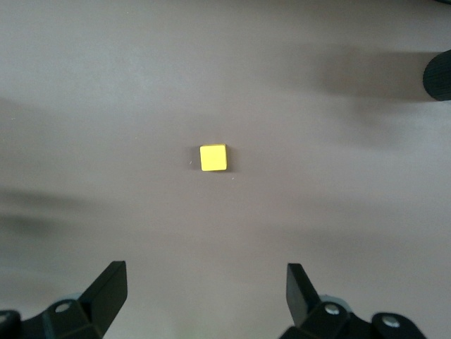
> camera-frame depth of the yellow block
545 mm
